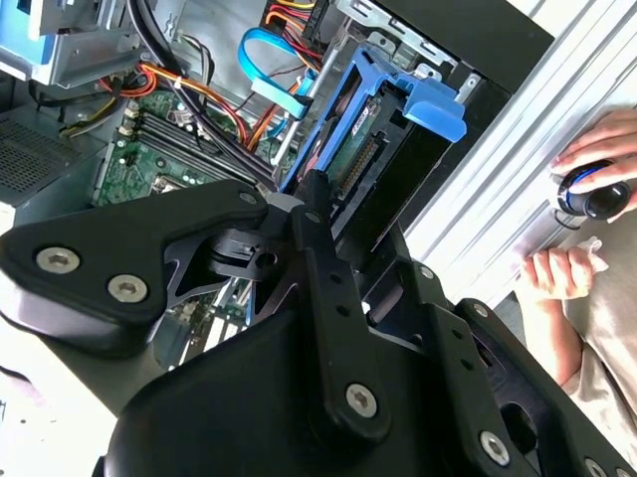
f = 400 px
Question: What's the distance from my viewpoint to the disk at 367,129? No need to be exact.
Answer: The depth is 14 centimeters.

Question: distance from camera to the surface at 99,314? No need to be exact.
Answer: Close to 6 centimeters.

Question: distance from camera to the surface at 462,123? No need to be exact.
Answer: Around 12 centimeters.

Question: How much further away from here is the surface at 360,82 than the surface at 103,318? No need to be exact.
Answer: The gap is 9 centimeters.

